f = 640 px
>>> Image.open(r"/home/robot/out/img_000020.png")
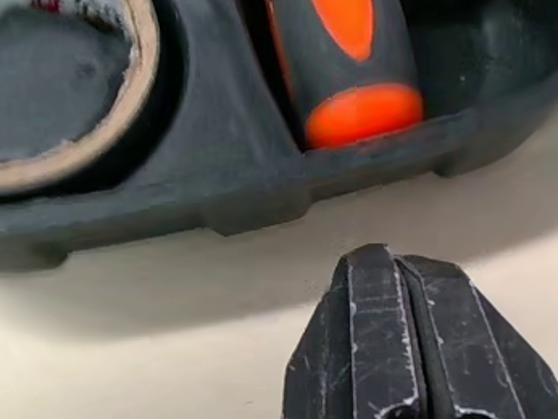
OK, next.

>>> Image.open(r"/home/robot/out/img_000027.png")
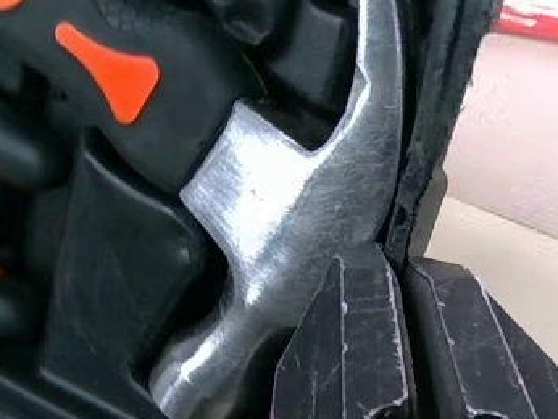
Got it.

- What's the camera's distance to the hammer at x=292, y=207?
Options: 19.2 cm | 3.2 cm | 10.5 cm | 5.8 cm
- 10.5 cm
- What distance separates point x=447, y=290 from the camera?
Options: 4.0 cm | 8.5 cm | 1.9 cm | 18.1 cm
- 8.5 cm
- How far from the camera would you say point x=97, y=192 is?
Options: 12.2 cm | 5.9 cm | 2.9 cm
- 12.2 cm
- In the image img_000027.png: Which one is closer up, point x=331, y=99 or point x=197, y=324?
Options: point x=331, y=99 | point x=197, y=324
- point x=331, y=99
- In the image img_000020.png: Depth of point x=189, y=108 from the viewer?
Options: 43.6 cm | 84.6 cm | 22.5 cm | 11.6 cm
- 11.6 cm
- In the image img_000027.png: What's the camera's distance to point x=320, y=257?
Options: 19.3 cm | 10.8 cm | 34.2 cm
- 10.8 cm
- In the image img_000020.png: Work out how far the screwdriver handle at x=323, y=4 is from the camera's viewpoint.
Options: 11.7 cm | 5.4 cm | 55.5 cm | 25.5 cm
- 11.7 cm
